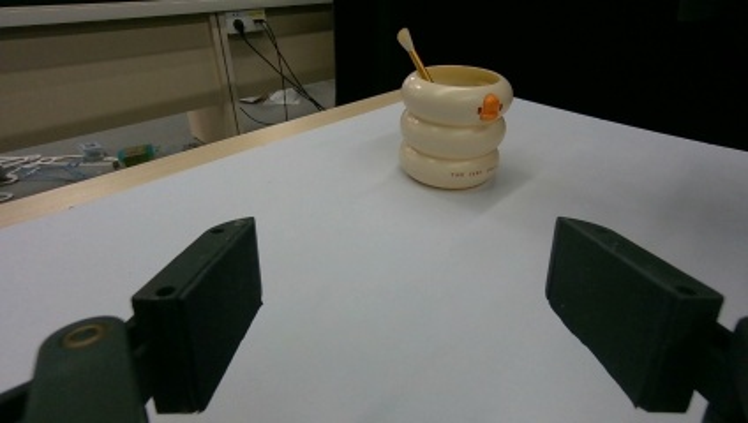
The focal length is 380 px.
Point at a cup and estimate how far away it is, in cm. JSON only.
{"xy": [456, 127], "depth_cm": 34.2}
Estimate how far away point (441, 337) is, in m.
0.233
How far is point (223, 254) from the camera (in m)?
0.078
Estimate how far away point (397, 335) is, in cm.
23.3
